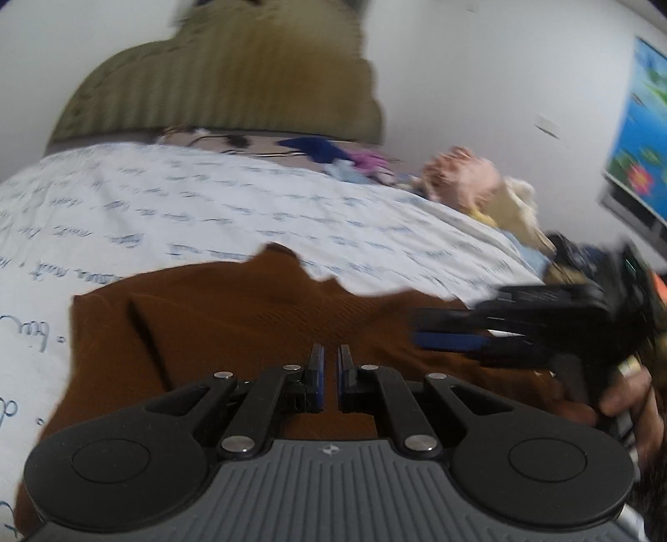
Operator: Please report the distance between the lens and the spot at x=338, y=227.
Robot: Roughly 468mm
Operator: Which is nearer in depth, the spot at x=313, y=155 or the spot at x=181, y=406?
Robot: The spot at x=181, y=406
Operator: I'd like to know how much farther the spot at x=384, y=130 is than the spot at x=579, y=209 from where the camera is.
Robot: Roughly 637mm
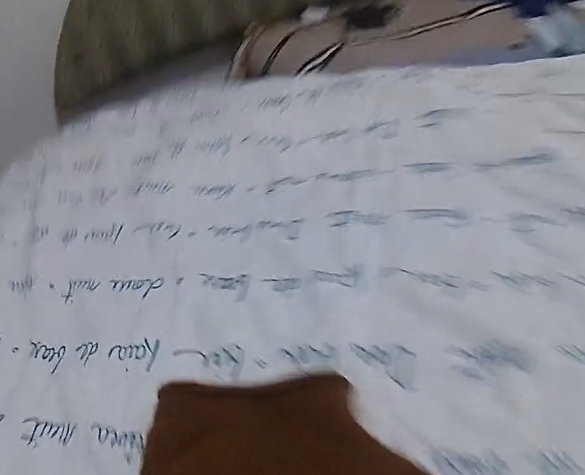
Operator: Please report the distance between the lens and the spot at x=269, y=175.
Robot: Roughly 522mm
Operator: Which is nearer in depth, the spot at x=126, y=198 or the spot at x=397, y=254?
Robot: The spot at x=397, y=254
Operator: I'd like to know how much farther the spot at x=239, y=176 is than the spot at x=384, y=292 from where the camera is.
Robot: Roughly 168mm
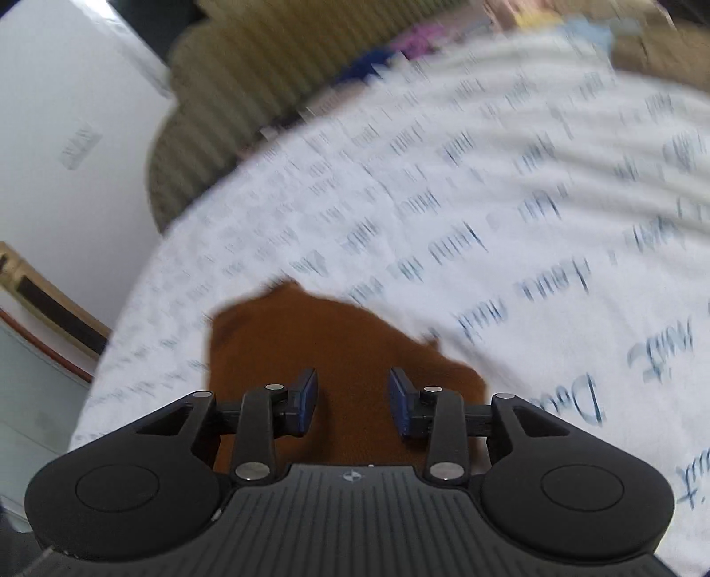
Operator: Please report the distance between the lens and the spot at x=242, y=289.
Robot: Roughly 369mm
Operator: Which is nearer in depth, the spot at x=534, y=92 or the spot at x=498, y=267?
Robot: The spot at x=498, y=267
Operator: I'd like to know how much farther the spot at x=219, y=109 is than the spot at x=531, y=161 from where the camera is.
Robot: Roughly 810mm
